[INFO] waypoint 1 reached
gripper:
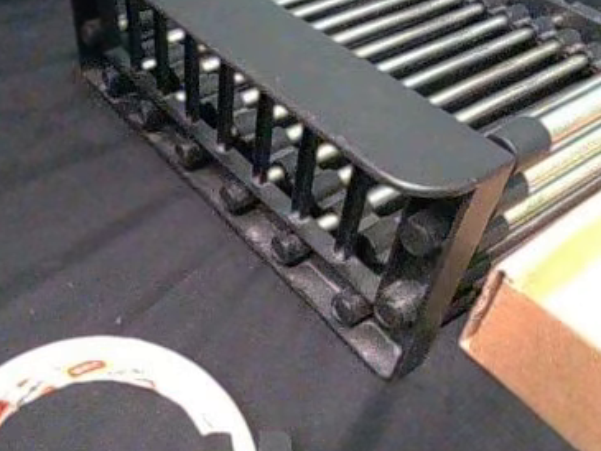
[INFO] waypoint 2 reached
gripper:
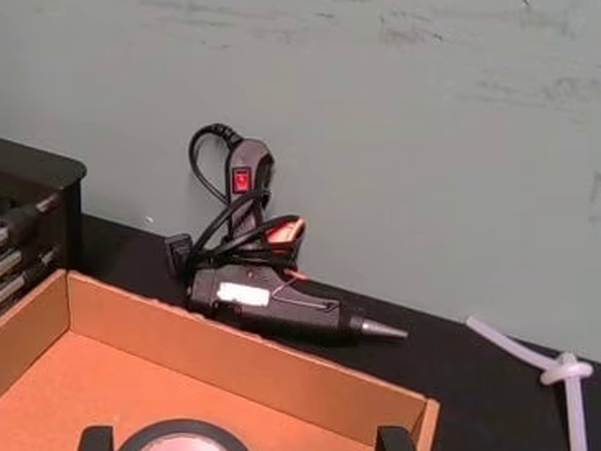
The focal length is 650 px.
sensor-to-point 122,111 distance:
41.4 centimetres
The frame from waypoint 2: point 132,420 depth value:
30.3 centimetres
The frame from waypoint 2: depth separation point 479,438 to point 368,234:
6.8 centimetres
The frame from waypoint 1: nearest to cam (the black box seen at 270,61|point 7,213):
The black box seen at 270,61
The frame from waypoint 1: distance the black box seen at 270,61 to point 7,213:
13.5 centimetres
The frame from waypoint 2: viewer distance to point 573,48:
31.8 centimetres
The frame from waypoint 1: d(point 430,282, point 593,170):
8.5 centimetres
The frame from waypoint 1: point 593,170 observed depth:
22.2 centimetres
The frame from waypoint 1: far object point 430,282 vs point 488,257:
Point 488,257
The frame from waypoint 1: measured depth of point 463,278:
20.1 centimetres
